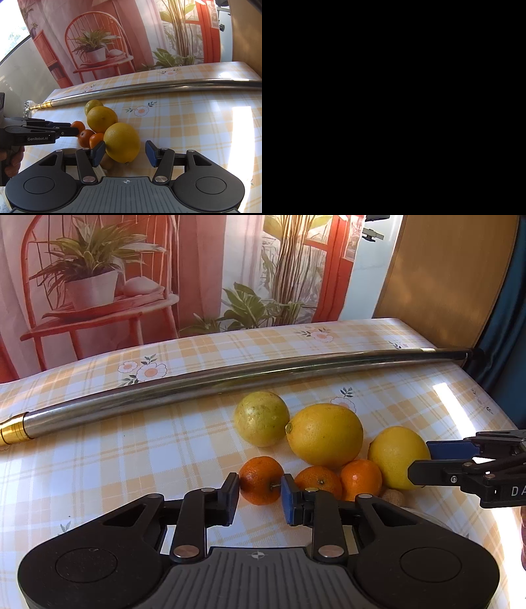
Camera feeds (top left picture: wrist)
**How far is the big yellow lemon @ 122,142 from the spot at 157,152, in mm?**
66 mm

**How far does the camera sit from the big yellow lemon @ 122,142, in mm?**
156 mm

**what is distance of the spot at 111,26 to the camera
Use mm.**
524 mm

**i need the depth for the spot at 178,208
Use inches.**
1.4 in

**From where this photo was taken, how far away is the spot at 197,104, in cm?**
21.4 cm

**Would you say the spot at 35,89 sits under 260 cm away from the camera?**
Yes

